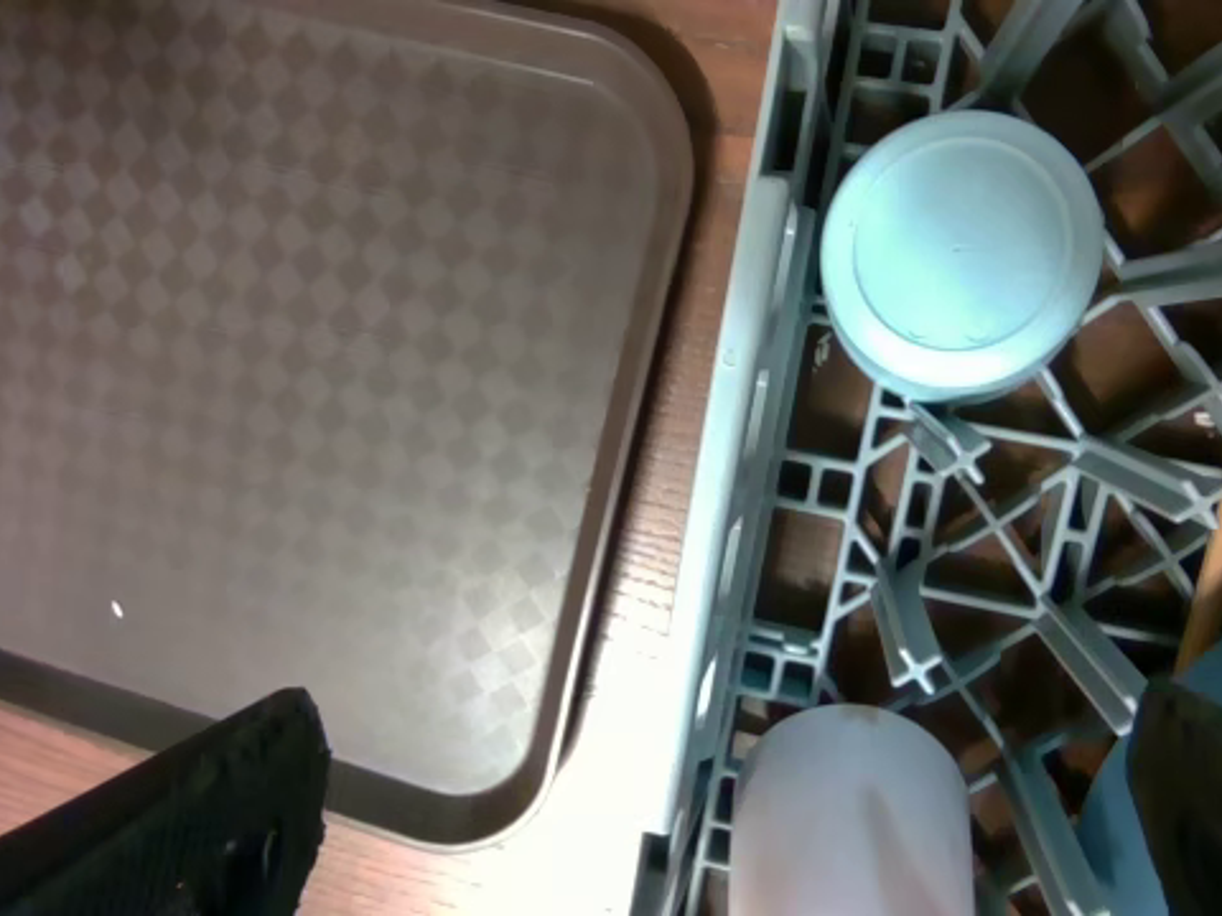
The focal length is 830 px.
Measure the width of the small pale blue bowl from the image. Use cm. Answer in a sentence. A grasp on the small pale blue bowl requires a jaw opening of about 6 centimetres.
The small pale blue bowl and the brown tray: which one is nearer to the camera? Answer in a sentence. Weighing the small pale blue bowl against the brown tray for camera distance, the nearer is the small pale blue bowl.
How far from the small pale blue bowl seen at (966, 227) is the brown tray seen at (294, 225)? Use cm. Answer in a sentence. Going straight from the brown tray seen at (294, 225) to the small pale blue bowl seen at (966, 227) covers 24 centimetres.
